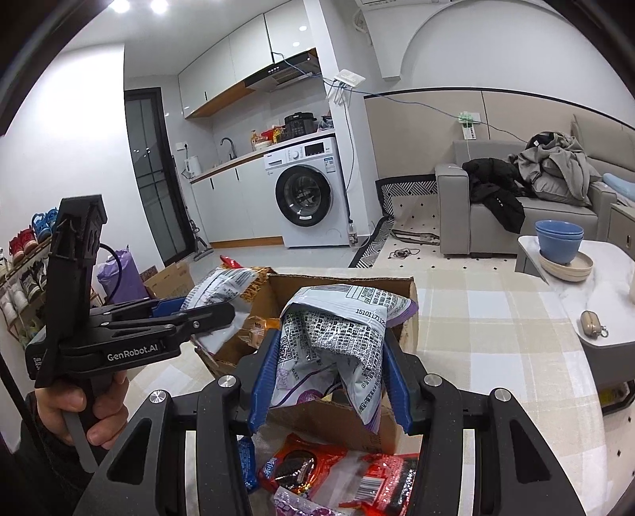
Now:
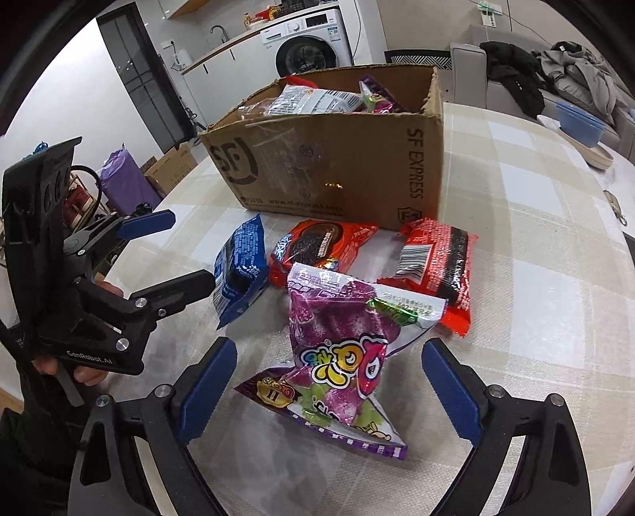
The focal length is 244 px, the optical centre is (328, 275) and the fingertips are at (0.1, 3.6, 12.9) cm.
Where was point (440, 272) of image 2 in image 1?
[387, 500]
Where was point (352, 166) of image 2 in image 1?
[326, 419]
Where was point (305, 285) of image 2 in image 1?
[287, 505]
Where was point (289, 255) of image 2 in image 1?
[275, 476]
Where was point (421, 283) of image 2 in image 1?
[372, 505]
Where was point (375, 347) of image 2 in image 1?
out of view
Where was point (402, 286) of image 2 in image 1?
[357, 506]
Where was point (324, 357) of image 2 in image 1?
out of view
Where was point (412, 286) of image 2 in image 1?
[366, 506]
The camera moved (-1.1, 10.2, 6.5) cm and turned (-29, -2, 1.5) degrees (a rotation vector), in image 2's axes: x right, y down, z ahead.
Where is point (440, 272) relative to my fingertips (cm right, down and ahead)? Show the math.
In image 1: (387, 500)
Lens distortion: too large to triangulate
Estimated depth ~ 14.5 cm
Right of the camera ~ 7.2 cm
Down from the camera ~ -0.1 cm
From the fingertips = (right, down, depth) - fingertips = (7.2, -0.1, 14.5) - (0.1, 3.6, 12.9) = (7.1, -3.7, 1.6) cm
If I closed now, would that point be between the fingertips? no
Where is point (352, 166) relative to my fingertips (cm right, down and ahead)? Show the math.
In image 1: (326, 419)
Lens distortion: too large to triangulate
Estimated depth ~ 16.5 cm
Right of the camera ~ 1.7 cm
Down from the camera ~ -7.9 cm
From the fingertips = (right, down, depth) - fingertips = (1.7, -7.9, 16.5) - (0.1, 3.6, 12.9) = (1.6, -11.5, 3.6) cm
If I closed now, would that point be between the fingertips? no
